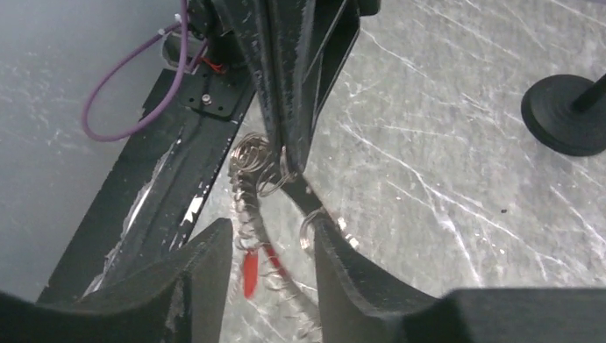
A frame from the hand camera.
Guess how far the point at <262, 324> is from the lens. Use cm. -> 37.3cm or so.
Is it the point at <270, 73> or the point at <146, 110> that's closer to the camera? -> The point at <270, 73> is closer to the camera.
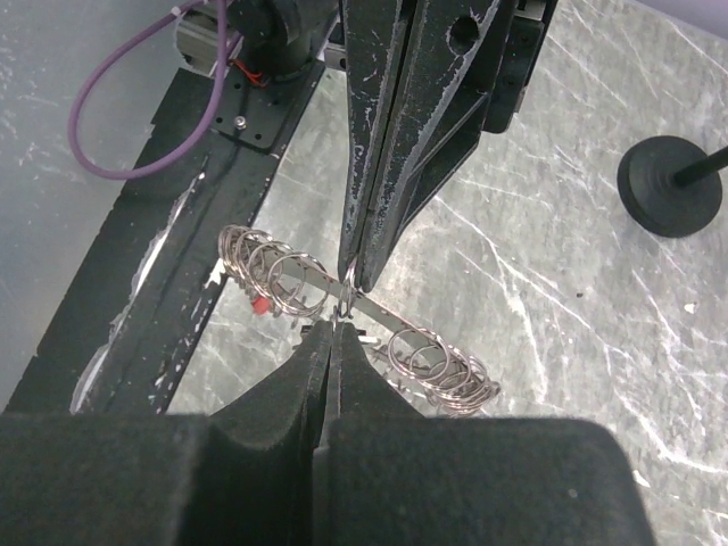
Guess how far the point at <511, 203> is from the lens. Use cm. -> 50.1cm or so.
